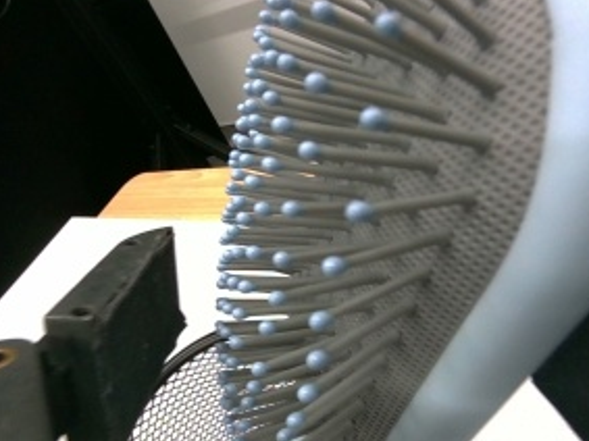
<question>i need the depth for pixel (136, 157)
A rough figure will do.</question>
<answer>1482 millimetres from the camera.</answer>
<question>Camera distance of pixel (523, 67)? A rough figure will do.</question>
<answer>37 millimetres.</answer>
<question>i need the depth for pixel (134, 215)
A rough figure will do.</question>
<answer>I'd say 498 millimetres.</answer>
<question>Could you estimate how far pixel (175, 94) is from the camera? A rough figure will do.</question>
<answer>The depth is 1388 millimetres.</answer>
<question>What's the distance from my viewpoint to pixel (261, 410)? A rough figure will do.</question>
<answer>73 millimetres, roughly.</answer>
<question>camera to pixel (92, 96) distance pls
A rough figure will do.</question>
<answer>1349 millimetres.</answer>
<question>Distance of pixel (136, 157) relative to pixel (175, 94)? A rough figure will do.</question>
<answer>Somewhere around 253 millimetres.</answer>
